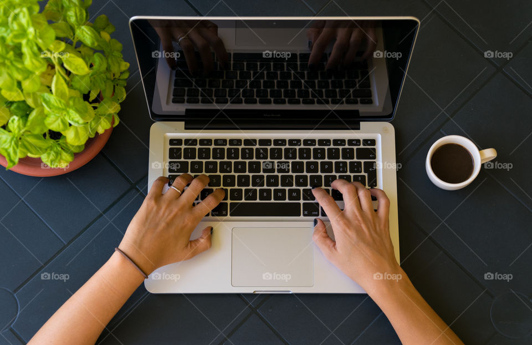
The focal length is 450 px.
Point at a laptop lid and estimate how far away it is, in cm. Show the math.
Location: (274, 70)
Edge pixels: (141, 70), (407, 70)
Size in the image = 407 - 141 = 266 px
Real size ≈ 31.9 cm
Depth = focal length · real size / size in the image = 450 · 31.9 / 266 = 54.0 cm
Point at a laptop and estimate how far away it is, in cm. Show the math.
Location: (271, 136)
Edge pixels: (234, 292), (298, 19)
Size in the image = √((298 - 234)² + (292 - 19)²) = 280 px
Real size ≈ 35.2 cm
Depth = focal length · real size / size in the image = 450 · 35.2 / 280 = 56.6 cm
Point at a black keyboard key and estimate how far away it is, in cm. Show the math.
Location: (266, 209)
Edge pixels: (229, 210), (300, 209)
Size in the image = √((300 - 229)² + (210 - 209)²) = 71 px
Real size ≈ 9.1 cm
Depth = focal length · real size / size in the image = 450 · 9.1 / 71 = 57.7 cm
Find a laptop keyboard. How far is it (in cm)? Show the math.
Location: (274, 171)
Edge pixels: (167, 171), (375, 171)
Size in the image = 375 - 167 = 208 px
Real size ≈ 27.0 cm
Depth = focal length · real size / size in the image = 450 · 27.0 / 208 = 58.4 cm
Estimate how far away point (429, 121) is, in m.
0.62
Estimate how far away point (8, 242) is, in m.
0.59
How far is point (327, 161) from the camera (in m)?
0.59
